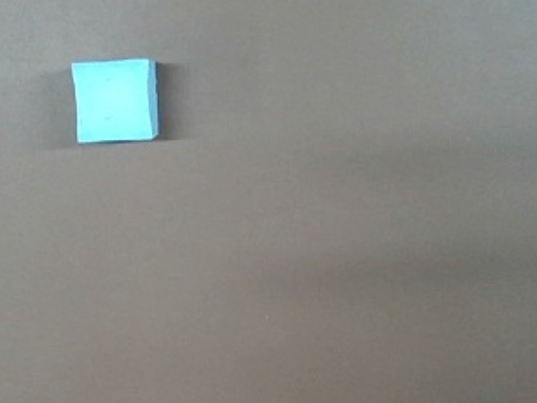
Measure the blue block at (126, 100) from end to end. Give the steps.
True span: about 6.2 cm
Edge pixels: (75, 103), (156, 99)
Apparent span = sqrt((156 - 75)^2 + (103 - 99)^2) = 81 px
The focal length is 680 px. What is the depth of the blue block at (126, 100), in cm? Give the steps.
Depth = focal length * true span / apparent span = 680 * 6.2 / 81 = 52.0 cm
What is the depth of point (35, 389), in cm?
64.8
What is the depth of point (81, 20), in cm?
55.9
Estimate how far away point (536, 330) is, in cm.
62.1
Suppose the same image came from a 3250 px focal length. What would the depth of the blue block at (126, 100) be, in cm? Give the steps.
Depth = focal length * true span / apparent span = 3250 * 6.2 / 81 = 248.8 cm
